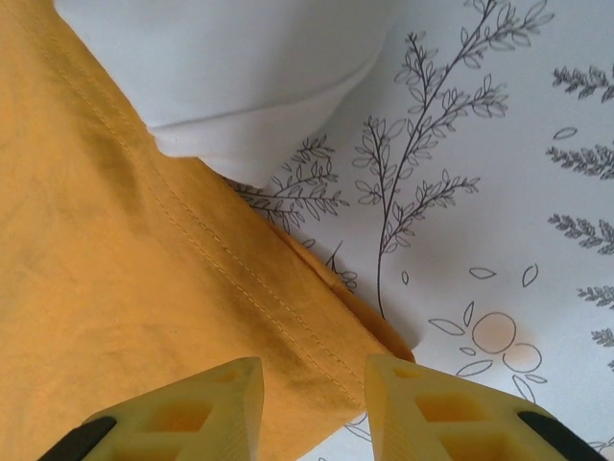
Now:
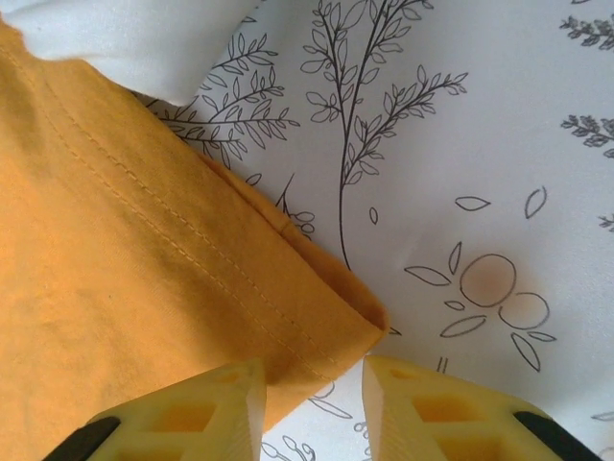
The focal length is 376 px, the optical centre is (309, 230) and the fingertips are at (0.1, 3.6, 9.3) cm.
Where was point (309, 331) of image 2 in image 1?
[348, 362]
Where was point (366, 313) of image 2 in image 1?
[395, 351]
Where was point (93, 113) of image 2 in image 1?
[190, 189]
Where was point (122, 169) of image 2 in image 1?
[209, 233]
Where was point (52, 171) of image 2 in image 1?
[150, 230]
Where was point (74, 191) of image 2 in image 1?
[168, 248]
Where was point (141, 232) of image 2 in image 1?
[220, 283]
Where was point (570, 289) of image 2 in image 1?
[557, 342]
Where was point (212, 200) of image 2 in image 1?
[277, 259]
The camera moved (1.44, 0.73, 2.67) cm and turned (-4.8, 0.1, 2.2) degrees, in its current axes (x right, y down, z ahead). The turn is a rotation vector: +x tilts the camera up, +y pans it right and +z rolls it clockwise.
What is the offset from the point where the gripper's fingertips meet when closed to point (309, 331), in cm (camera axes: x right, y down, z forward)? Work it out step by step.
In image 1: (348, 362)
Lens distortion: small
With the camera's turn undone = (348, 362) rotated by (4.8, -0.1, -2.2) degrees = (351, 326)
Shift in x = 351 - 309 = 42 px
Pixels from centre = 351 - 309 = 42 px
Depth = (focal length * move right - pixels from centre * move ahead) / shift = (376 * 1.44 - 42 * 2.67) / 42 = (541.44 - 112.14) / 42 = 429.3 / 42 = 10.2 cm
Right of the camera = (x - centre x) * depth / focal length = (309 - 309) * 10.2 / 376 = 0.0 cm
Down from the camera = (y - centre y) * depth / focal length = (331 - 230) * 10.2 / 376 = 2.7 cm
Offset = (right, down, depth) - fingertips = (0.0, 2.7, 10.2) - (0.1, 3.6, 9.3) = (-0.1, -0.9, 0.9) cm
Between the fingers? maybe
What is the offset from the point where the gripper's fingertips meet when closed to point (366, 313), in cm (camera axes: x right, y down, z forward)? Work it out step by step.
In image 1: (395, 351)
Lens distortion: small
With the camera's turn undone = (395, 351) rotated by (4.8, -0.1, -2.2) degrees = (396, 314)
Shift in x = 396 - 366 = 30 px
Pixels from centre = 396 - 309 = 87 px
Depth = (focal length * move right - pixels from centre * move ahead) / shift = (376 * 1.44 - 87 * 2.67) / 30 = (541.44 - 232.29) / 30 = 309.15 / 30 = 10.3 cm
Right of the camera = (x - centre x) * depth / focal length = (366 - 309) * 10.3 / 376 = 1.6 cm
Down from the camera = (y - centre y) * depth / focal length = (313 - 230) * 10.3 / 376 = 2.3 cm
Offset = (right, down, depth) - fingertips = (1.6, 2.3, 10.3) - (0.1, 3.6, 9.3) = (1.5, -1.3, 1.0) cm
Between the fingers? maybe
